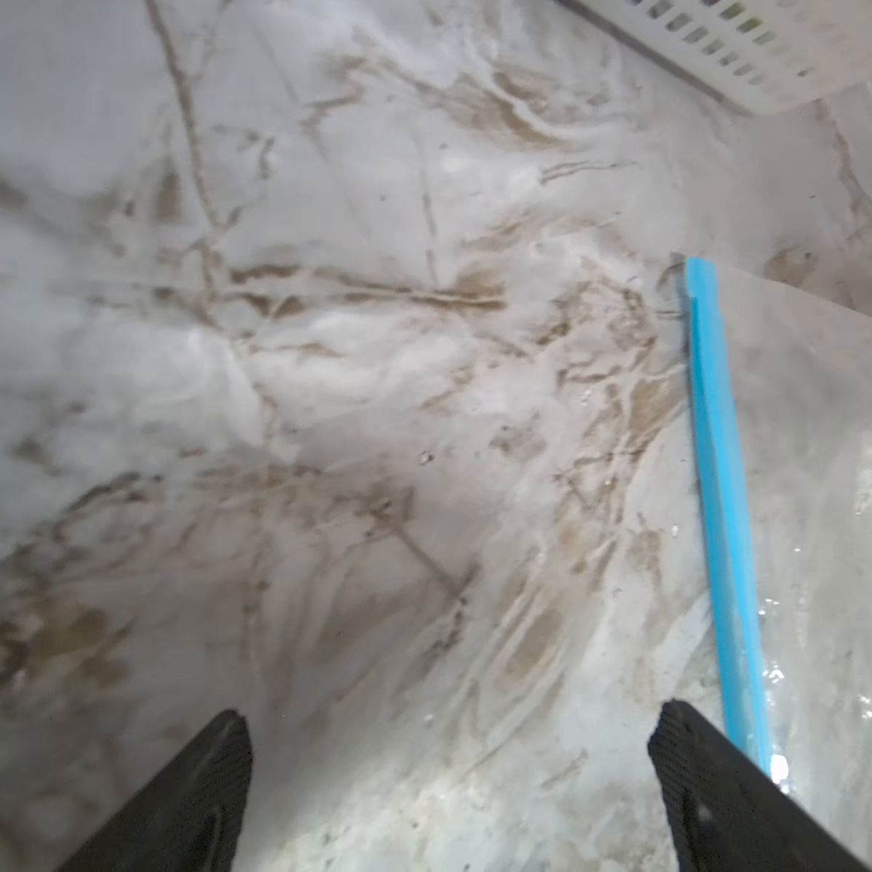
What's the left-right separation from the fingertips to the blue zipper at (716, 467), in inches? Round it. 4 inches right, roughly.
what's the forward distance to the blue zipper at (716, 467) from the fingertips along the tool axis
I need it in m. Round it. Close to 0.10 meters.
